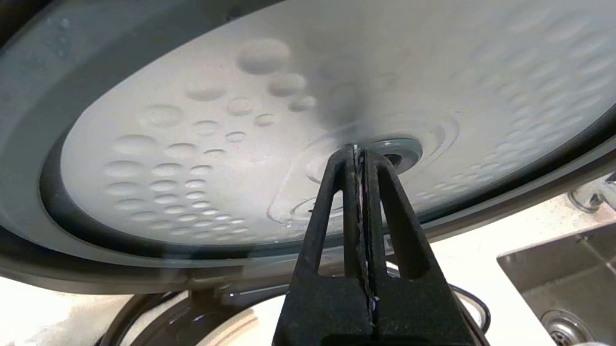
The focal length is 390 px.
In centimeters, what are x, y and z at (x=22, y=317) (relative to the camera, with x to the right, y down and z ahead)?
(-28.9, 14.7, 38.6)

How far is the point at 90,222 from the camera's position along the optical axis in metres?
0.141

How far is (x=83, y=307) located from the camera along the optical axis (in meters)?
0.382

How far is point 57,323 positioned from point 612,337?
36.02 inches

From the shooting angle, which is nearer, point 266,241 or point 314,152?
point 314,152

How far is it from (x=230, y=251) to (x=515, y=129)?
0.538ft

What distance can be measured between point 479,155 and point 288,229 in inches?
4.29

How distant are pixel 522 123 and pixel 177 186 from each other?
0.149 meters

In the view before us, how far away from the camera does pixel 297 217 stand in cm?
20.2

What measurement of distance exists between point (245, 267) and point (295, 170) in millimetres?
107

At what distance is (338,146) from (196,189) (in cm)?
5.8

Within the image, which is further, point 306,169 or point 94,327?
point 94,327

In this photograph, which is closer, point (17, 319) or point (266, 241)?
point (266, 241)

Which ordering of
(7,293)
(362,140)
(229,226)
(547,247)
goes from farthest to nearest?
(547,247)
(7,293)
(229,226)
(362,140)

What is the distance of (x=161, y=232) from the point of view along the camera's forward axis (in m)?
0.175

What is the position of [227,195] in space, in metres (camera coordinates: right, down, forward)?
(-0.034, 0.010, 0.162)

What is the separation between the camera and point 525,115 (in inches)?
6.35

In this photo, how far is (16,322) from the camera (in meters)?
0.385

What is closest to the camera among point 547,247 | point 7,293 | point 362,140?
point 362,140

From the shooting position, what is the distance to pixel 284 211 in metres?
0.191

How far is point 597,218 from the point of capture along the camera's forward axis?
0.640m

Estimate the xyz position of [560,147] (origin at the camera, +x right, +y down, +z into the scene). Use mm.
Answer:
(135, -13, 199)

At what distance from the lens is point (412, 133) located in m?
0.152
